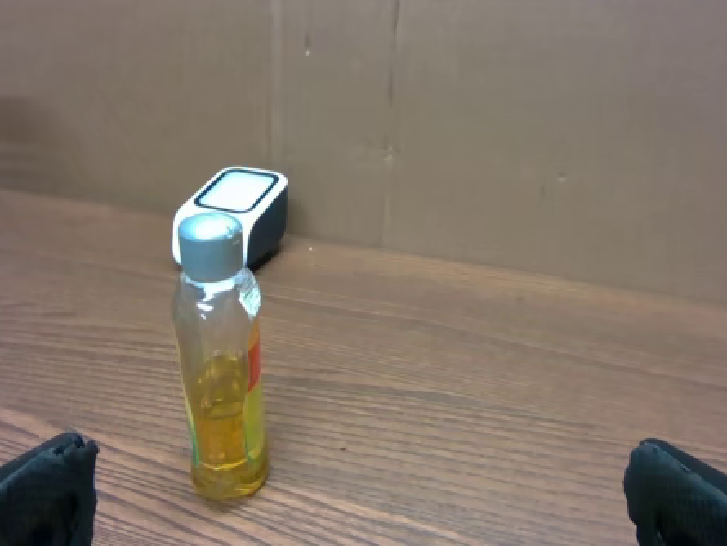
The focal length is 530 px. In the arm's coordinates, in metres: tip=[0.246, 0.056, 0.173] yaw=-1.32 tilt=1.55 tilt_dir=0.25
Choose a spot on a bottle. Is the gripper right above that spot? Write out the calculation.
Bottle: at (218, 301)
Where the gripper would land: below the picture
Gap right in the picture ≈ -0.075 m
Gap up in the picture ≈ 0.160 m
Picture right, in the arm's axes = (cos(yaw), sin(yaw)) = (cos(-1.32), sin(-1.32)) = (0.248, -0.969)
Picture up, in the arm's axes = (-sin(yaw), cos(yaw)) = (0.969, 0.248)
Move = gap right · picture right + gap up · picture up = -0.075 · (0.248, -0.969) + 0.160 · (0.969, 0.248) = (0.136, 0.112) m
Goal = tip + move = (0.246, 0.056) + (0.136, 0.112) = (0.382, 0.168) m
Length of the move = √(0.136² + 0.112²) = 0.176 m
Lined up (within 0.02 m)? 0.176 ≥ 0.02, so no
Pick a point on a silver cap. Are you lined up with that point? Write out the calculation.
Silver cap: at (209, 231)
Where the gripper would land: below the picture
Gap right in the picture ≈ -0.078 m
Gap up in the picture ≈ 0.166 m
Picture right, in the arm's axes = (cos(yaw), sin(yaw)) = (cos(-1.32), sin(-1.32)) = (0.248, -0.969)
Picture up, in the arm's axes = (-sin(yaw), cos(yaw)) = (0.969, 0.248)
Move = gap right · picture right + gap up · picture up = -0.078 · (0.248, -0.969) + 0.166 · (0.969, 0.248) = (0.142, 0.117) m
Goal = tip + move = (0.246, 0.056) + (0.142, 0.117) = (0.388, 0.173) m
Length of the move = √(0.142² + 0.117²) = 0.184 m
Lined up (within 0.02 m)? 0.184 ≥ 0.02, so no
